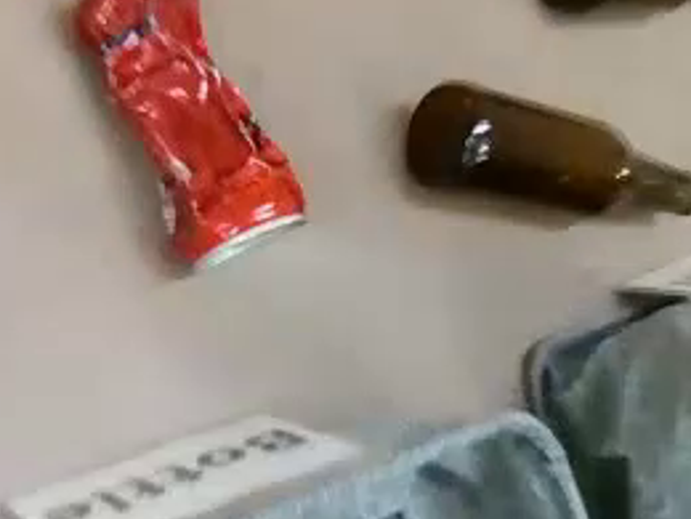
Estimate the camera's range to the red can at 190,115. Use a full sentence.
The range from the camera to the red can at 190,115 is 37.1 centimetres.
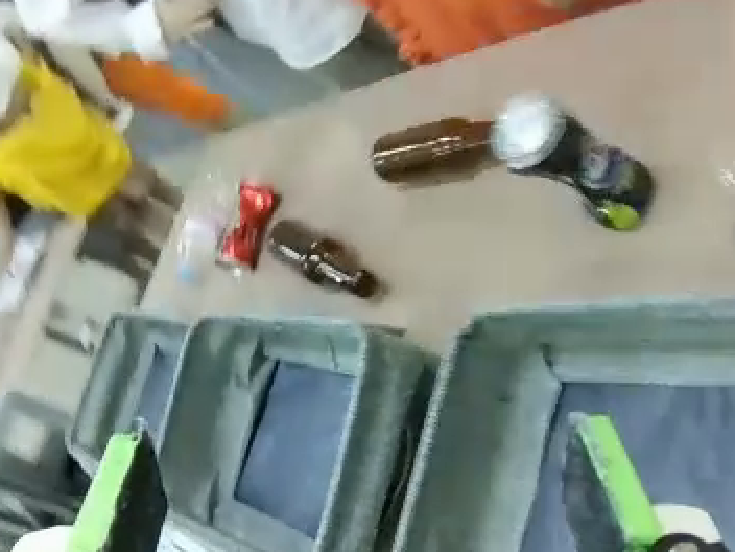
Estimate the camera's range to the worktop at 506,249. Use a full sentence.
The range from the camera to the worktop at 506,249 is 65.6 centimetres.
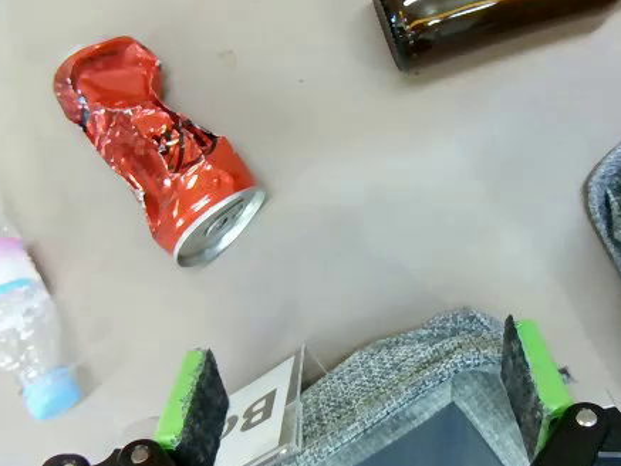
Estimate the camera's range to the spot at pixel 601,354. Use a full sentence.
The range from the camera to the spot at pixel 601,354 is 21.5 centimetres.
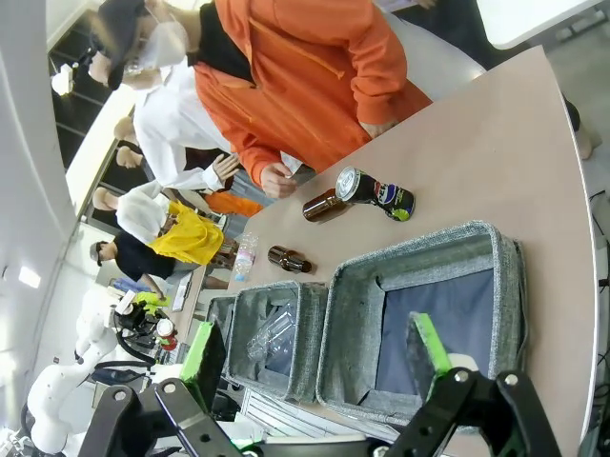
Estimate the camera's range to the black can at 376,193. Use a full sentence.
The range from the camera to the black can at 376,193 is 53.8 centimetres.
